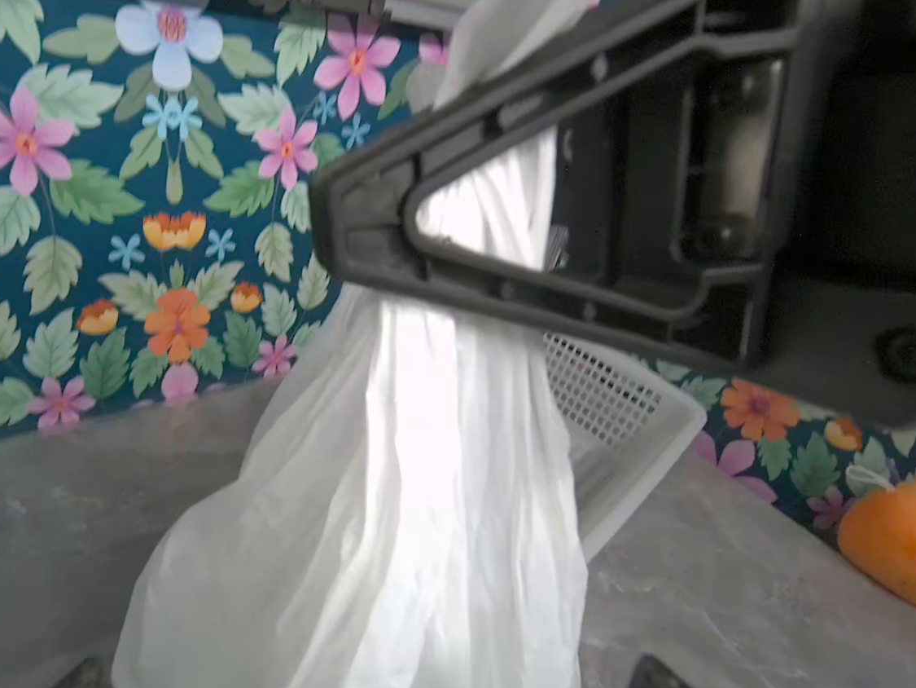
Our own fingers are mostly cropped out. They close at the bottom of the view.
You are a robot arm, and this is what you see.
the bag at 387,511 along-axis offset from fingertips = 0.019 m
